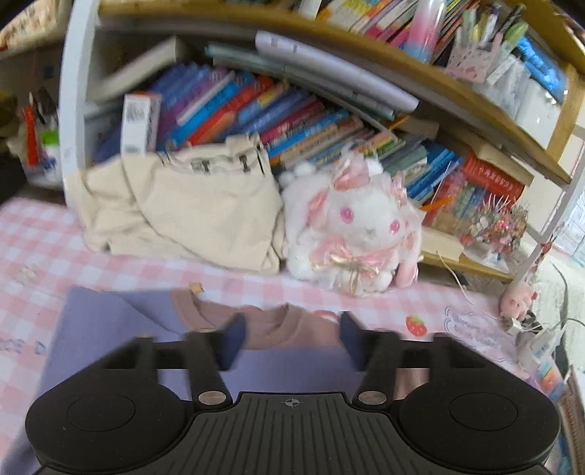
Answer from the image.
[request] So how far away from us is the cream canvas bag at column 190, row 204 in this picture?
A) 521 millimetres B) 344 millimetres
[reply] B) 344 millimetres
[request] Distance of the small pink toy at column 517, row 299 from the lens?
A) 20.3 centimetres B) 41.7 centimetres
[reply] B) 41.7 centimetres
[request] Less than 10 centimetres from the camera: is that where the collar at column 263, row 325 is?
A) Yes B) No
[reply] B) No
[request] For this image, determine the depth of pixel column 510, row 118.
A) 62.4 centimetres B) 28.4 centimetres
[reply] B) 28.4 centimetres
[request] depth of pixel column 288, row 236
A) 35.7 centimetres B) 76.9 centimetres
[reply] A) 35.7 centimetres
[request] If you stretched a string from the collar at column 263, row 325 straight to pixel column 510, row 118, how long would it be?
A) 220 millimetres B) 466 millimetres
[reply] B) 466 millimetres
